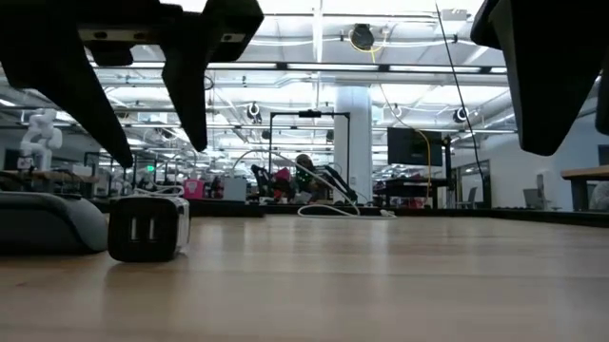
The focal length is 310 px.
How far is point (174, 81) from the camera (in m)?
0.206
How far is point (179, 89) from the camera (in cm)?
20.1
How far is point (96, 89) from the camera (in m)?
0.157
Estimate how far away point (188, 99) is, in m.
0.190
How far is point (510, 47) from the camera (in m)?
0.192
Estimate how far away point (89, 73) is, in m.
0.156
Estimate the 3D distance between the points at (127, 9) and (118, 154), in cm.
8.5
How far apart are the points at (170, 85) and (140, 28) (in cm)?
3.8
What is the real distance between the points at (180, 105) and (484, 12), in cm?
19.0
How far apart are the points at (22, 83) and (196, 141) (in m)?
0.093
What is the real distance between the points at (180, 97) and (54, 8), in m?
0.072
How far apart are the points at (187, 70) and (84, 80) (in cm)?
5.4
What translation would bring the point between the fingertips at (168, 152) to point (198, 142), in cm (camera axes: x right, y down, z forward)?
1.2, -0.7, 1.4
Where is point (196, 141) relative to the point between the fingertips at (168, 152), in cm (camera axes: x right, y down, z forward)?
1.1, -0.8, 1.5
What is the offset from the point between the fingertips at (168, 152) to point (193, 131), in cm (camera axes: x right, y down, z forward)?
0.9, -1.4, 1.4
